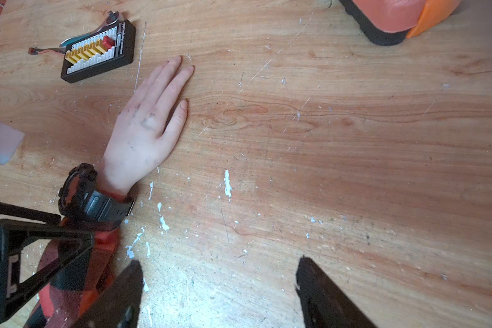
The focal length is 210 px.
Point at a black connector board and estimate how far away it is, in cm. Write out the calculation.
Pixel: (92, 64)
Endpoints: (92, 35), (104, 72)
Apparent size = sqrt((104 - 92)**2 + (72 - 35)**2) = 39 px
Actual size ~ 6.7 cm
Distance from the camera = focal length * actual size / apparent size = 210 * 6.7 / 39 = 36.1 cm
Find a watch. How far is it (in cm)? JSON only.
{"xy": [85, 204], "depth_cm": 22.6}
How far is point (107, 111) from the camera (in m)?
0.34
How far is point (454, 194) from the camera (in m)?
0.17
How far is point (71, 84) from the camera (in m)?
0.39
